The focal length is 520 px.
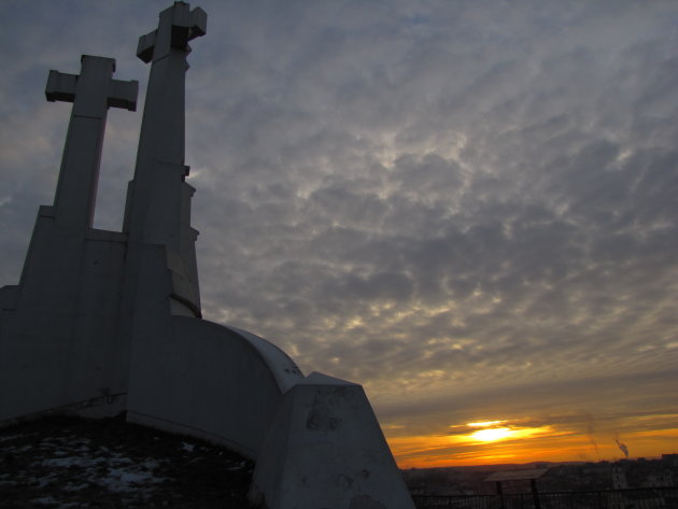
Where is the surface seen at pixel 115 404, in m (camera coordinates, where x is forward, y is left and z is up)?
(12.00, 5.15, -3.45)

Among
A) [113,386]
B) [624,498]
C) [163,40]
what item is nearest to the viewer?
[624,498]

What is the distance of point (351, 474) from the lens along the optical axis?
6.24 meters

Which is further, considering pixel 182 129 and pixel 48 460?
pixel 182 129

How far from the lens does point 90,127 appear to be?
1428 centimetres

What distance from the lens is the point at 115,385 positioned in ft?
40.1

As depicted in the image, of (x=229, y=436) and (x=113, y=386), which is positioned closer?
(x=229, y=436)

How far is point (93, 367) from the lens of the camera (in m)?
12.4

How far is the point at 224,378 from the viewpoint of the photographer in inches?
391

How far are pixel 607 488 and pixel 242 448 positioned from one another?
7.28m

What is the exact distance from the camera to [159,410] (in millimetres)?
10898

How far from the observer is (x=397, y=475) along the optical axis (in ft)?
21.2

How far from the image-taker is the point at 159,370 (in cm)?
1116

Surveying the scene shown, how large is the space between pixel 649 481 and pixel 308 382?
9.65m

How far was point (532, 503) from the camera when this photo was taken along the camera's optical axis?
10.7m

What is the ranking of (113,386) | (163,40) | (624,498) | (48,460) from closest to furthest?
1. (48,460)
2. (624,498)
3. (113,386)
4. (163,40)

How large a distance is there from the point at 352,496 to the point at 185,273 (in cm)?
819

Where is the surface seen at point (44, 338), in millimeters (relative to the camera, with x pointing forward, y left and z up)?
(12250, 6927, -1976)

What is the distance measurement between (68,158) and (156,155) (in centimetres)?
242

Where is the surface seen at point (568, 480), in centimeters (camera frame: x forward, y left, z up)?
(1077, -475, -467)

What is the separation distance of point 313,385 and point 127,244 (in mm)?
8505

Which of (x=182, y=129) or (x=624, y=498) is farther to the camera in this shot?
(x=182, y=129)

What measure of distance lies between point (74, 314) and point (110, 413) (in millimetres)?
2568
